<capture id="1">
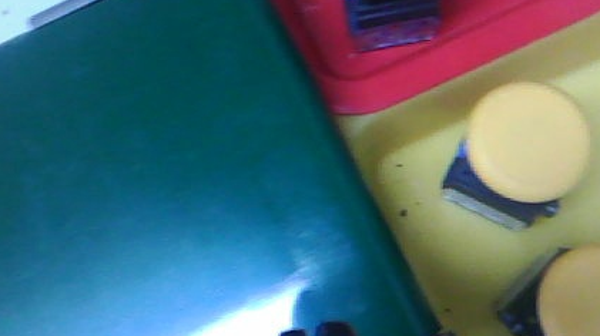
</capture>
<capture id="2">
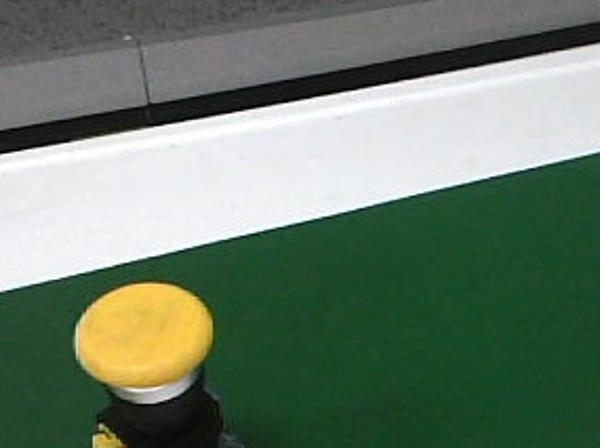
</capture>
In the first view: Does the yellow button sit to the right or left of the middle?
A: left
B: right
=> B
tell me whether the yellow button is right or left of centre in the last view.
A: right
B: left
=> B
